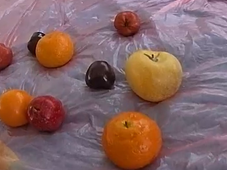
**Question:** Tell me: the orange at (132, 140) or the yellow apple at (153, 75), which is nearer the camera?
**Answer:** Pretty sure it's the orange.

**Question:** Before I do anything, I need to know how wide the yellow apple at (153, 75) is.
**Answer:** It's about 5.4 cm across.

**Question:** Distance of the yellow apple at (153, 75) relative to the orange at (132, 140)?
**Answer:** It's about 6.7 cm.

